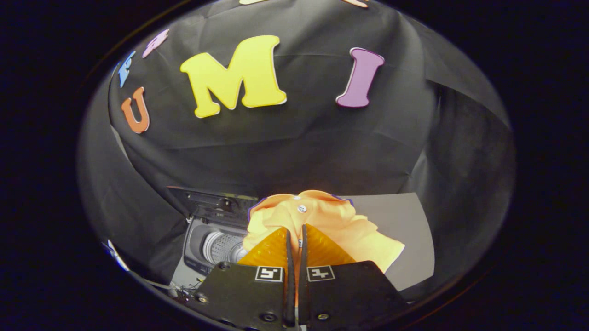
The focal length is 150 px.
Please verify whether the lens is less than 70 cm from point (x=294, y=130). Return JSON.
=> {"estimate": true}
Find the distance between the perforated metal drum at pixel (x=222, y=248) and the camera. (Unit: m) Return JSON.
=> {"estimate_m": 0.491}
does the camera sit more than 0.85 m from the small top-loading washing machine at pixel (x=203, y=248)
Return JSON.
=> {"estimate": false}
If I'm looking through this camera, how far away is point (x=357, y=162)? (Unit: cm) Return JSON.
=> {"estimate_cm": 63.9}
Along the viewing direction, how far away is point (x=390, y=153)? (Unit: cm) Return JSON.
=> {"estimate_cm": 56.6}
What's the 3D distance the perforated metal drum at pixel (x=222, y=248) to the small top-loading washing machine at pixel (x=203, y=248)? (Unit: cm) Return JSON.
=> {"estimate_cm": 10.3}
